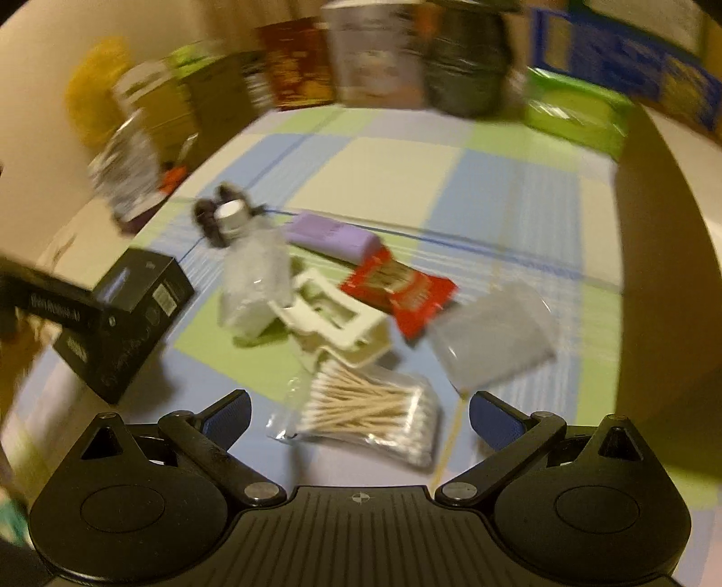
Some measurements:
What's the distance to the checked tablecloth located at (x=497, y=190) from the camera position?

30.5 cm

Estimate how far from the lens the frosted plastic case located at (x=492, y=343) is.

18.7 cm

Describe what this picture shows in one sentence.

A black gripper reaches toward a group of small items, including a clear packet of cotton swabs, a cream hair clip and a red packet, on a table with a pastel checked cloth.

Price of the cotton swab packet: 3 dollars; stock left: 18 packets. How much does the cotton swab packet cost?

3 dollars

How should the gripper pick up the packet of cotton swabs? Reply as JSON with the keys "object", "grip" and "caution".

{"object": "packet of cotton swabs", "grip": "close gently on both sides of the filled part of the packet", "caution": "avoid squeezing hard, as the swabs can bend and the thin plastic can tear"}

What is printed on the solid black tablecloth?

The tablecloth isn't solid black; it has pastel checks in blue, green and cream.

